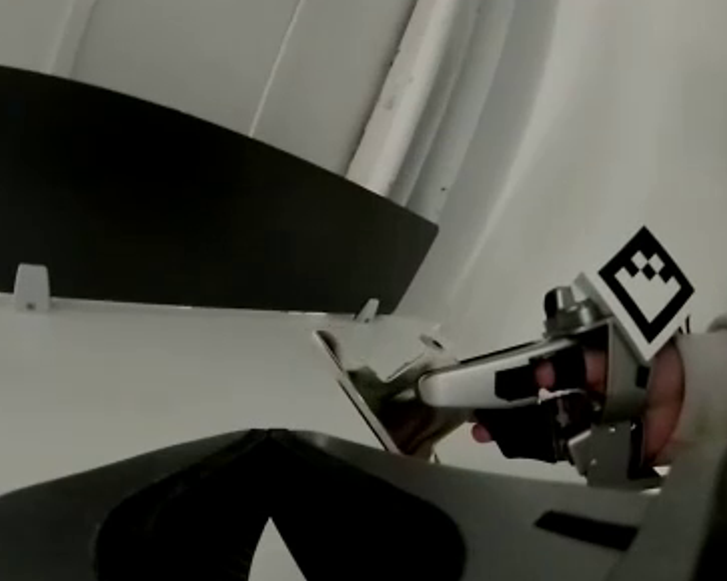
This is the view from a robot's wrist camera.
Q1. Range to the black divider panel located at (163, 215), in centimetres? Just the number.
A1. 28.4

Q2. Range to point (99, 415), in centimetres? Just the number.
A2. 18.1

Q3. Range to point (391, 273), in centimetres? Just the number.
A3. 66.1

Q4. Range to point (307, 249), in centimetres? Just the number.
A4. 46.8

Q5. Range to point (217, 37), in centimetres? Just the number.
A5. 31.6

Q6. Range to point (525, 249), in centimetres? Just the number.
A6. 87.0

